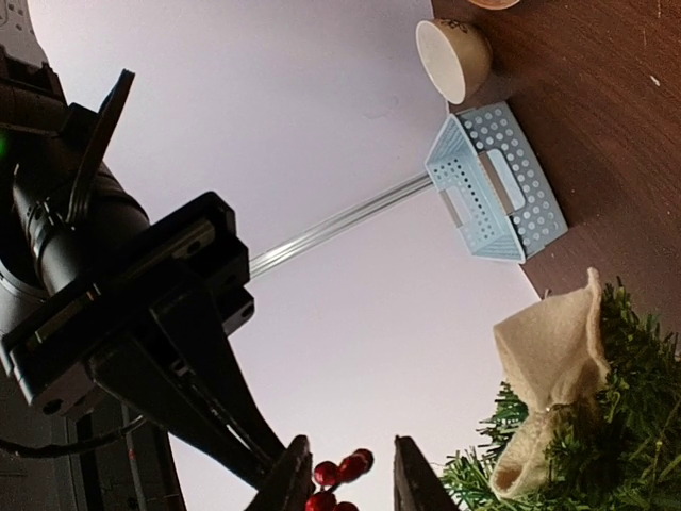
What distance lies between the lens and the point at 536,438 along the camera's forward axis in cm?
12.4

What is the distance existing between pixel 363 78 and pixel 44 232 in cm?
59.1

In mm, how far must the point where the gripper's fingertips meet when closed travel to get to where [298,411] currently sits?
698

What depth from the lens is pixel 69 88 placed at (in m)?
0.398

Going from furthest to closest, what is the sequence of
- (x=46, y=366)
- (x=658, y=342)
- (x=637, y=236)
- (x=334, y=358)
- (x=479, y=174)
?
1. (x=334, y=358)
2. (x=479, y=174)
3. (x=637, y=236)
4. (x=658, y=342)
5. (x=46, y=366)

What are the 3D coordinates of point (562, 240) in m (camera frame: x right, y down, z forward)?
(0.299, -0.038, 0.443)

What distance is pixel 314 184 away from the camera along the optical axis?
76.7 cm

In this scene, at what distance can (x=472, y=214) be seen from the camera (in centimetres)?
67.3

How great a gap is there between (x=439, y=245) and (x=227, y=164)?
482 mm

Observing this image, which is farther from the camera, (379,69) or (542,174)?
(379,69)

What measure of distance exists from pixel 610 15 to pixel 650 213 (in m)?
0.174

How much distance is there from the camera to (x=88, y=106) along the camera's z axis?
0.438 meters

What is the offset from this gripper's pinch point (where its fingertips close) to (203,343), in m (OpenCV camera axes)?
(-0.045, -0.030, 0.006)

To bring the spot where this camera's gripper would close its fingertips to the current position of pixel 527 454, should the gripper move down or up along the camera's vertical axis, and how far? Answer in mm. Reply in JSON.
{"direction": "down", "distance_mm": 25}

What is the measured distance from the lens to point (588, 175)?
12.47 inches

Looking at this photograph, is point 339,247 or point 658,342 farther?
point 339,247

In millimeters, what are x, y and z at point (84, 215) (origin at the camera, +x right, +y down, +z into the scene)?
(-99, -19, 108)

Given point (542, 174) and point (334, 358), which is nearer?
point (542, 174)

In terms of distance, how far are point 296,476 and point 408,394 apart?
2.128 ft

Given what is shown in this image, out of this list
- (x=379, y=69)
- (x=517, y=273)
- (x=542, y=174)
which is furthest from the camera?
(x=517, y=273)

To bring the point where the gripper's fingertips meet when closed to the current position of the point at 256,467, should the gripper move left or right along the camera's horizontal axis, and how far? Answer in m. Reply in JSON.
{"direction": "left", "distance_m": 0.030}

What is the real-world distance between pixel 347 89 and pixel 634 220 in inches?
19.97

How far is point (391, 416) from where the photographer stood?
26.20 inches

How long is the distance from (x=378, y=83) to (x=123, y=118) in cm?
45.5

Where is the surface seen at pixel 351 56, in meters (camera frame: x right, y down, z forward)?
(0.003, -0.356, 0.538)

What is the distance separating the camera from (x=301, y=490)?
7.1 centimetres

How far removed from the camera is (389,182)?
835 mm
